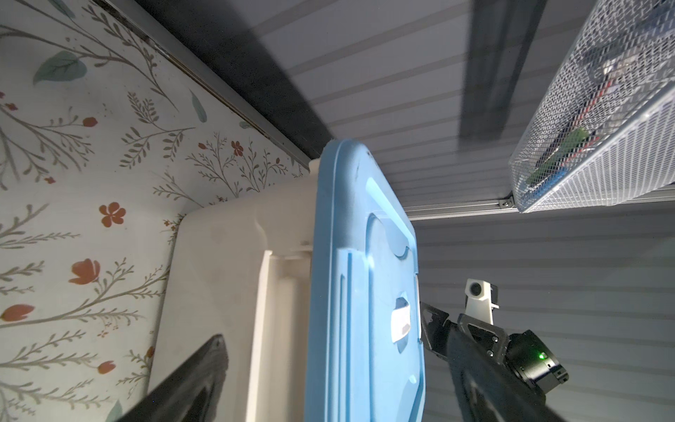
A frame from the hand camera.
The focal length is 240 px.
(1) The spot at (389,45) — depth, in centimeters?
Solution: 26.1 centimeters, roughly.
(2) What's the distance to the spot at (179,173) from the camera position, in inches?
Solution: It's roughly 8.9 inches from the lens.
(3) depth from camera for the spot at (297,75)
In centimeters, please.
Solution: I'd estimate 30.3 centimeters.
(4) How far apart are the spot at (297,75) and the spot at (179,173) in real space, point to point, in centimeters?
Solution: Looks like 18.0 centimeters.
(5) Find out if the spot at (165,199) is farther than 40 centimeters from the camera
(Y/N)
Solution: N
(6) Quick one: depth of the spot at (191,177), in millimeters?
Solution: Roughly 236 millimeters from the viewpoint.
